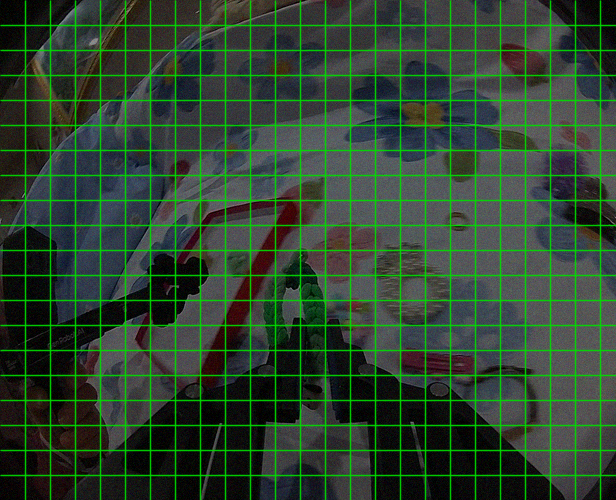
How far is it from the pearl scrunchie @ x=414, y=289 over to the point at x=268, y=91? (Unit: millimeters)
468
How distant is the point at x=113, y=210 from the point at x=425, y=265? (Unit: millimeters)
810
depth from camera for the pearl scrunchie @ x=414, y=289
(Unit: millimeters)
190
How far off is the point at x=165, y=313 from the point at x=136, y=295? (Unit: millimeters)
32
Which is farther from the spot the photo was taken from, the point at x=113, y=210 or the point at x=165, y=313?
point at x=113, y=210
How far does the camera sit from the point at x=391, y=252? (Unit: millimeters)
223
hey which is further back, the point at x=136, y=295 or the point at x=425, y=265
point at x=425, y=265
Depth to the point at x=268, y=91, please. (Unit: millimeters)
392
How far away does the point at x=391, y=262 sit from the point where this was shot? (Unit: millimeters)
217
